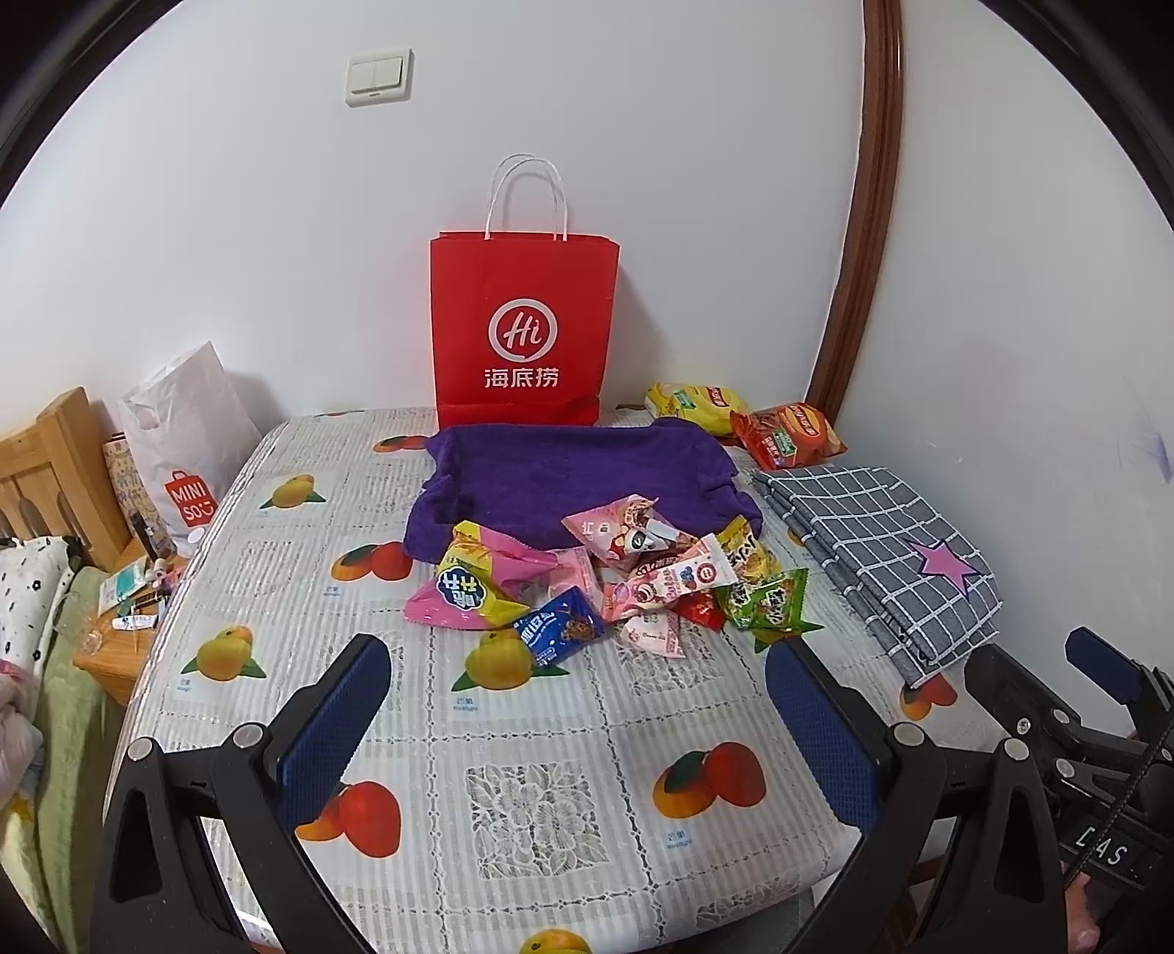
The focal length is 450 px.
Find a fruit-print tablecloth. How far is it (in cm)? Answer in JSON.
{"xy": [527, 792], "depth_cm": 24.2}
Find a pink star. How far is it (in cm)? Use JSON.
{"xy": [946, 566], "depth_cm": 41.0}
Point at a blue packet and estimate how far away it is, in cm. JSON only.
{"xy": [558, 631], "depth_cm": 33.4}
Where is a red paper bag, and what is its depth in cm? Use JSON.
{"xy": [522, 330], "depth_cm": 52.1}
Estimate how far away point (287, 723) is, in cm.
6.6
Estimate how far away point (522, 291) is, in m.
0.488
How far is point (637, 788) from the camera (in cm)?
25.1
